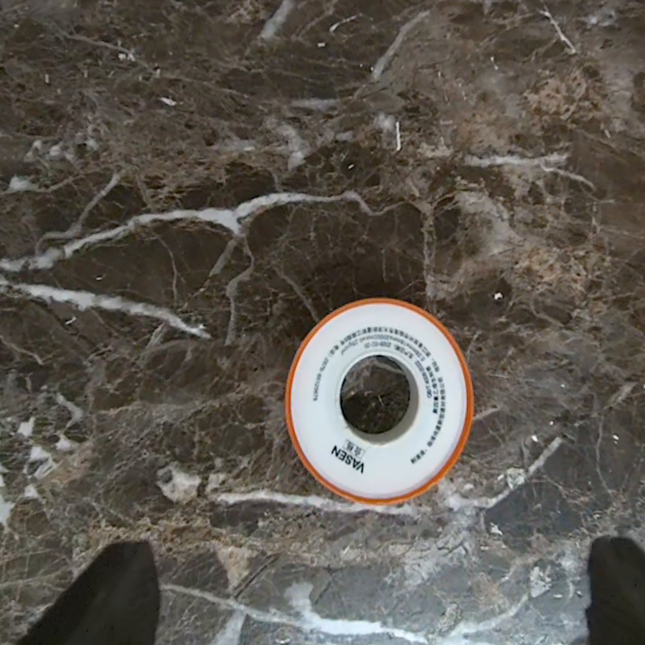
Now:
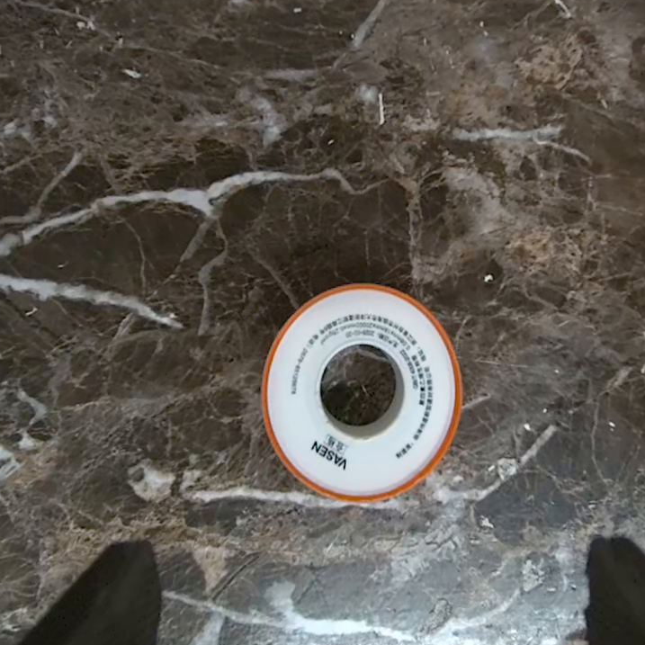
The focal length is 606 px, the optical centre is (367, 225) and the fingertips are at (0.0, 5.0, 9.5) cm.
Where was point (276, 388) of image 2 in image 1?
[299, 395]
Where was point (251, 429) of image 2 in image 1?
[273, 435]
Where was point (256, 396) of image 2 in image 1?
[279, 403]
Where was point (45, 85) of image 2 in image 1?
[88, 111]
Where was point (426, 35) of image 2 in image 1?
[441, 68]
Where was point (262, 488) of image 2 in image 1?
[282, 492]
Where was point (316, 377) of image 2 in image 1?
[336, 385]
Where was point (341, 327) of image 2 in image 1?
[360, 339]
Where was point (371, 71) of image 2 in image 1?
[389, 101]
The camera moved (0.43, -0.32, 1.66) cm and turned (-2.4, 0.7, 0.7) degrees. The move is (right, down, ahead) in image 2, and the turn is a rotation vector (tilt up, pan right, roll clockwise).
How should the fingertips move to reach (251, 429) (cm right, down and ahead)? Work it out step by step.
Match in image 1: (273, 435)
Lens distortion: small
Without the rotation = (273, 435) rotated by (2.4, -0.7, -0.7) degrees = (269, 408)
Disparity in y = 408 − 429 = -21 px
Pixels from centre = 408 − 225 = 183 px
Depth = (focal length × move down − pixels from centre × move ahead) / disparity = (606 × (-0.32) − 183 × 1.66) / (-21) = (-193.92 − 303.78) / (-21) = -497.7 / (-21) = 23.7 cm
Right of the camera ≈ -4.5 cm
Down from the camera ≈ 7.5 cm
From the fingertips = (right, down, depth) − fingertips = (-4.5, 7.5, 23.7) − (0.0, 5.0, 9.5) = (-4.5, 2.5, 14.2) cm
If I closed now, would that point be between the fingertips? no
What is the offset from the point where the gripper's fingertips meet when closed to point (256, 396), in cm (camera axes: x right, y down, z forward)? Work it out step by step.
Match in image 1: (279, 403)
Lens distortion: small
Without the rotation = (279, 403) rotated by (2.4, -0.7, -0.7) degrees = (274, 377)
Disparity in y = 377 − 396 = -19 px
Pixels from centre = 377 − 225 = 152 px
Depth = (focal length × move down − pixels from centre × move ahead) / disparity = (606 × (-0.32) − 152 × 1.66) / (-19) = (-193.92 − 252.32) / (-19) = -446.24 / (-19) = 23.5 cm
Right of the camera ≈ -4.3 cm
Down from the camera ≈ 6.2 cm
From the fingertips = (right, down, depth) − fingertips = (-4.3, 6.2, 23.5) − (0.0, 5.0, 9.5) = (-4.3, 1.2, 14.0) cm
If I closed now, would that point be between the fingertips? no
